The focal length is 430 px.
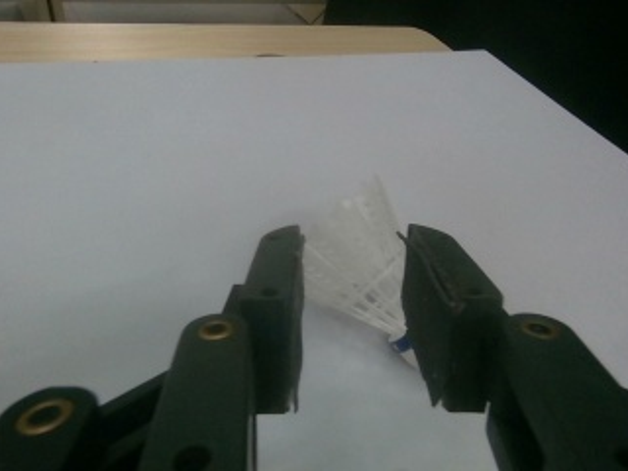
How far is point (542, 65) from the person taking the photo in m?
0.71

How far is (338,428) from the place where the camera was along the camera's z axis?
6.41 inches

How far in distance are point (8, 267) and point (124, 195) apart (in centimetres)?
6.1

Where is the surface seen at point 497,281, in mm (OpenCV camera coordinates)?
(102, 26, 238)

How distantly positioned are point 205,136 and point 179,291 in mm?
114

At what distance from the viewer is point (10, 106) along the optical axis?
23.7cm

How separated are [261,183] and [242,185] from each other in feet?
0.04

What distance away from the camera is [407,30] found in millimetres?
518

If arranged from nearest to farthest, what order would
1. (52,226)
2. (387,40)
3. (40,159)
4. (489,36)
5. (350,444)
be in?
(350,444), (52,226), (40,159), (387,40), (489,36)

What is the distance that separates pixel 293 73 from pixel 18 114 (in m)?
0.19

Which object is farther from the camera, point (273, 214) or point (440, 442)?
point (273, 214)

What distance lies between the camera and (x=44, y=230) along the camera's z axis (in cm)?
19.0

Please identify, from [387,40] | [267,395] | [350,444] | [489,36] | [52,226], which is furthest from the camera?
[489,36]

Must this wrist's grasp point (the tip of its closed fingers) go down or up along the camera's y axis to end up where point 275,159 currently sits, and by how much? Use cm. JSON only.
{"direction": "up", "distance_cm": 5.4}

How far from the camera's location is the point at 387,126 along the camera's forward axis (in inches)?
12.65

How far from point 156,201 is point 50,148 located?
0.217 ft

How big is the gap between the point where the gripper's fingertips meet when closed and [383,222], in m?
0.06

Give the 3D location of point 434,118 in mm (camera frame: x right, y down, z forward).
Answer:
(98, -95, 347)

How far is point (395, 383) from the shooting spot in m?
0.18

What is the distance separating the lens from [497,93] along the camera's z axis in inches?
16.17

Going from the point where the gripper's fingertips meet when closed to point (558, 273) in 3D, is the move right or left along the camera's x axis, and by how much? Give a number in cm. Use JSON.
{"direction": "right", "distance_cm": 13.7}

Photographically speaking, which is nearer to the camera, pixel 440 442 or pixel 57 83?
pixel 440 442

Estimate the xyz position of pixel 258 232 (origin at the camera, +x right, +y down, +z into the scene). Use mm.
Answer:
(-29, -1, 220)

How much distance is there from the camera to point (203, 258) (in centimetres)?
20.1

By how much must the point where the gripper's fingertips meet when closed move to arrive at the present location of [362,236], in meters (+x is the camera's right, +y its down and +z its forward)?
(0.010, -0.007, 0.054)

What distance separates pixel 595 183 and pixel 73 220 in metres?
0.37
